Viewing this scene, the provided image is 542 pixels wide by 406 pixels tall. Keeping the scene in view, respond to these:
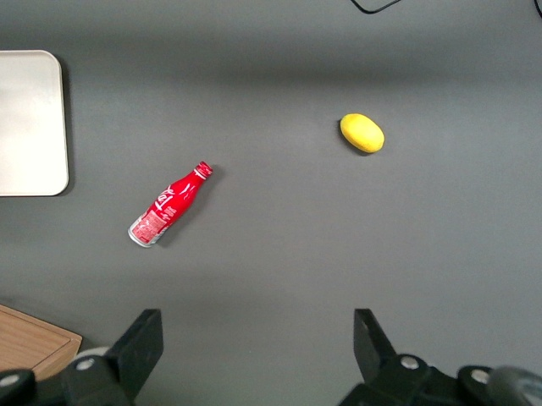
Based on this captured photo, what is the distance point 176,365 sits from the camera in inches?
25.04

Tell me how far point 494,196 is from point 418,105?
21.3cm

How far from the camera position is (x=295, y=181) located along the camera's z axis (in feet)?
1.942

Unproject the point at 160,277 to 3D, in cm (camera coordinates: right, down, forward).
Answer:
(-21.0, 13.9, 61.1)

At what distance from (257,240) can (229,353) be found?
0.738ft

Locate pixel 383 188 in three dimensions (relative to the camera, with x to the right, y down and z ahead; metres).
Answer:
(0.189, -0.022, 0.595)

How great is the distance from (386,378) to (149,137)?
1.872ft

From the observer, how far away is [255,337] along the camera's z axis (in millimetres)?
629

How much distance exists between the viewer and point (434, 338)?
63.8 centimetres

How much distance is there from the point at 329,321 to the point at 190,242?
0.965ft

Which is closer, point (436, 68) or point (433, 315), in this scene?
point (436, 68)

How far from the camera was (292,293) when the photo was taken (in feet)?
2.026

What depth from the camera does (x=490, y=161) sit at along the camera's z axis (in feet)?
1.944

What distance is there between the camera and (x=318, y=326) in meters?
0.627

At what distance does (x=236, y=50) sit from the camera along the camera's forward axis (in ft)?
1.864

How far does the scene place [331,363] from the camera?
0.638 metres

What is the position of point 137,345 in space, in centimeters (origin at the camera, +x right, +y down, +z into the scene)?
(-4.9, 5.1, 11.9)

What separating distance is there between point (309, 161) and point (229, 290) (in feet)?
0.906

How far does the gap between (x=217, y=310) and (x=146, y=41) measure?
1.596 ft
